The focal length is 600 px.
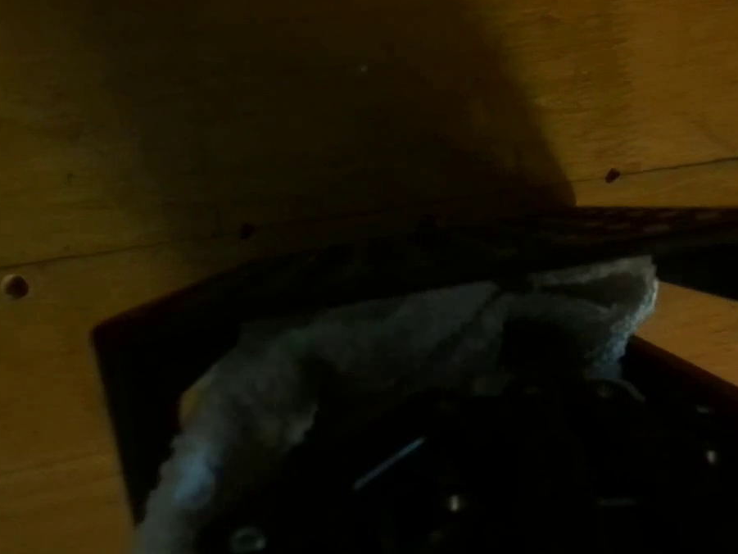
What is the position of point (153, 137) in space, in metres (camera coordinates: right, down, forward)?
(-0.081, -0.053, 0.237)

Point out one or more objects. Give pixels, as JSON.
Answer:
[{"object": "cloth", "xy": [396, 328]}]

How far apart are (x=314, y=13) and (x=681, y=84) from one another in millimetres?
147

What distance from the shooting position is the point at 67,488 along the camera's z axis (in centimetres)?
25.3

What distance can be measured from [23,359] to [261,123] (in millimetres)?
131

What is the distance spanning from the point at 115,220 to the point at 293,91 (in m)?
0.085

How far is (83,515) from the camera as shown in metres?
0.254

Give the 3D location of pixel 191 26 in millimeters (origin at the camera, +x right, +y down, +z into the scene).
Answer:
(-66, -93, 232)

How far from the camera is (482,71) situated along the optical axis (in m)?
0.232

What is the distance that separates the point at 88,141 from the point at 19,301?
0.068 meters

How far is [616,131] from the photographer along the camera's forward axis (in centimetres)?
23.3

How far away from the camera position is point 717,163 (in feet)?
0.768

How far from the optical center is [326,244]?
0.242m

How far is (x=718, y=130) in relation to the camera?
0.233 meters

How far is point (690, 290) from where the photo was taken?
24.0 cm

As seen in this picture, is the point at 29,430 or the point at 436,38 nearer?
the point at 436,38
